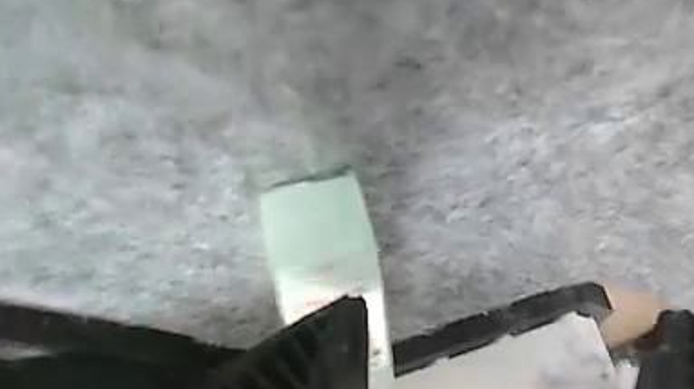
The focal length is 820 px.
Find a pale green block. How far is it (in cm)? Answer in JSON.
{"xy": [321, 248], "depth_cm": 12.6}
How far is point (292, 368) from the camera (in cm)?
11.3
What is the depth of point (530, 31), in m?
0.11
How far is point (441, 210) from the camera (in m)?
0.14
